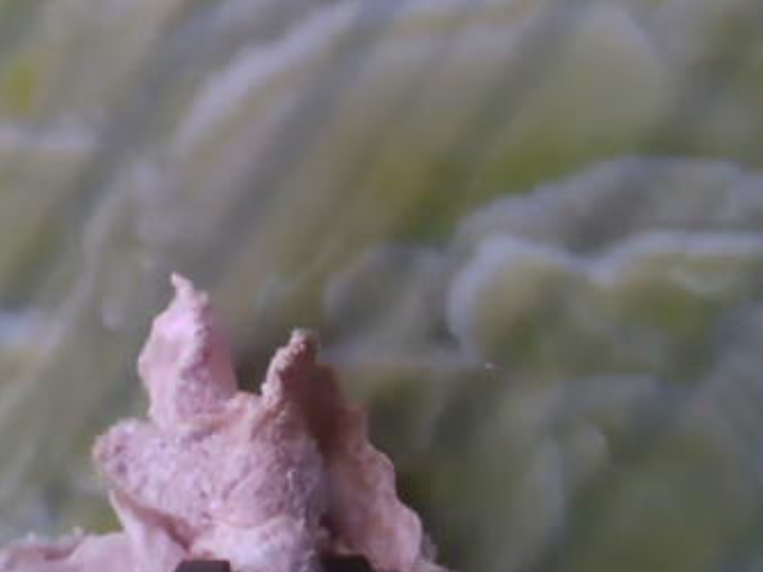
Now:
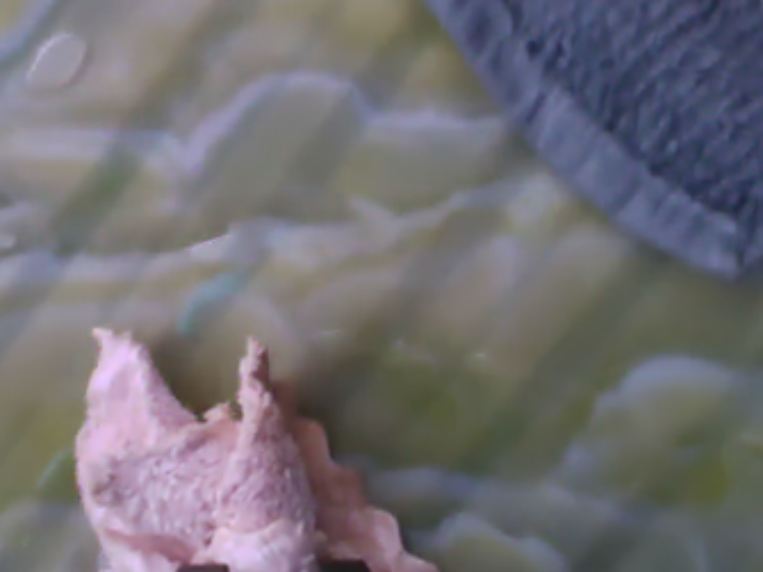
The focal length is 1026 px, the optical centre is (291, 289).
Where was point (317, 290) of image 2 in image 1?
out of view
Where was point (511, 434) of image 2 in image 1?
out of view
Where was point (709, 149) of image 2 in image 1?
out of view
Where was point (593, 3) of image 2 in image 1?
out of view
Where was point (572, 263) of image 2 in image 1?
out of view
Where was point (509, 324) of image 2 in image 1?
out of view
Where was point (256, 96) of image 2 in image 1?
out of view
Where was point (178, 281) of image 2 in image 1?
out of view
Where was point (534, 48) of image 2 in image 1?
out of view
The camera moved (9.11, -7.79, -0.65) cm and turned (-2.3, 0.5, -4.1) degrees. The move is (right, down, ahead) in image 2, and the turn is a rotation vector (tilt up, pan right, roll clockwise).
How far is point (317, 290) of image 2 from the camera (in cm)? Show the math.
Match in image 1: out of view, so can't triangulate
Estimated depth ≈ 26.2 cm
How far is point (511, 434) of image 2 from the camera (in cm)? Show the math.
Match in image 1: out of view, so can't triangulate
Estimated depth ≈ 26.3 cm
